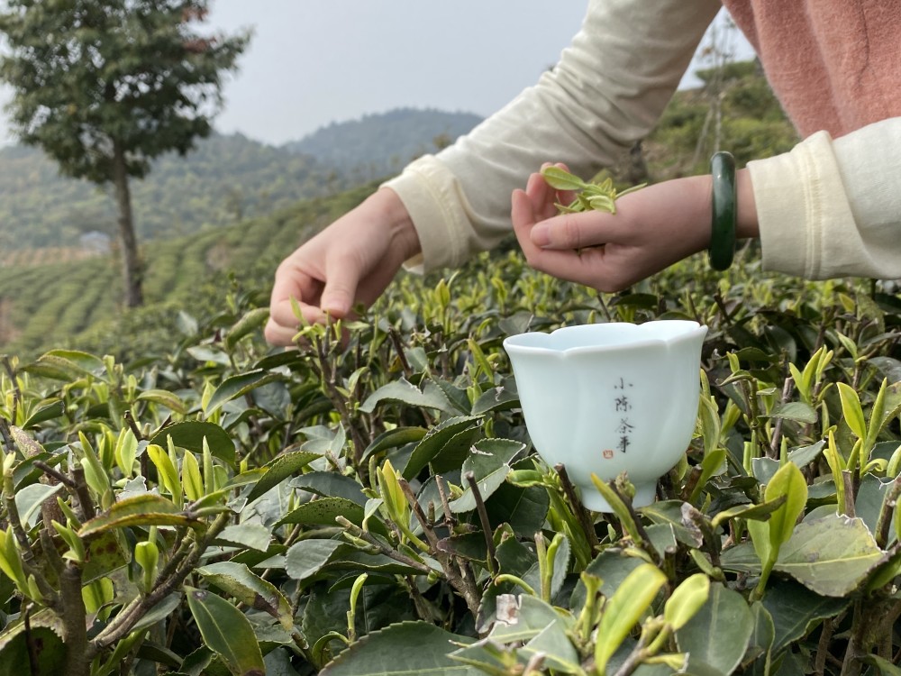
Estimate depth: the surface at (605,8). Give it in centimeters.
80.8 cm.
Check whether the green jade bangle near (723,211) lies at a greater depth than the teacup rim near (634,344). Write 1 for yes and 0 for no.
1
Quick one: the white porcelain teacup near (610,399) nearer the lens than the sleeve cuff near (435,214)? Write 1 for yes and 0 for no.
1
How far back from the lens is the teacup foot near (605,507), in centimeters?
39.4 cm.
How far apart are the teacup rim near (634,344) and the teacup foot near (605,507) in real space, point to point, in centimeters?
6.2 cm.
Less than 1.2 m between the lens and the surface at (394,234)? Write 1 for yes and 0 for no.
1
